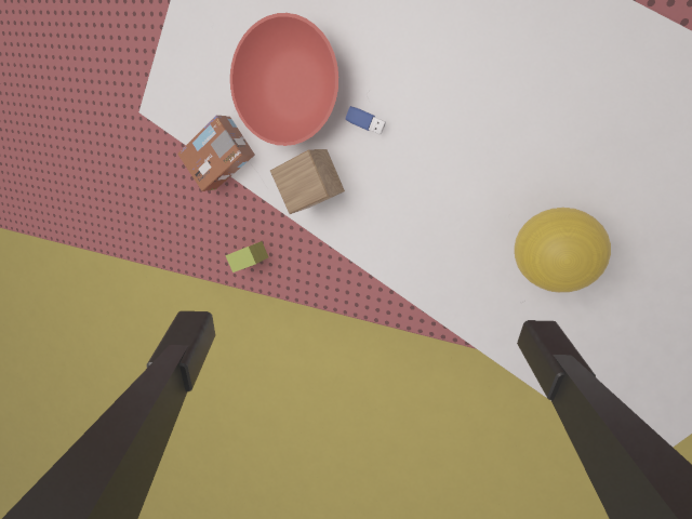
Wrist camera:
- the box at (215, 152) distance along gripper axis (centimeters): 30.8
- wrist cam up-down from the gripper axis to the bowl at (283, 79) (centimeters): up 4.3
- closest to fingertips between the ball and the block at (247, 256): ball
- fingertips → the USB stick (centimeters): 27.8
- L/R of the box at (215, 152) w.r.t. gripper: left
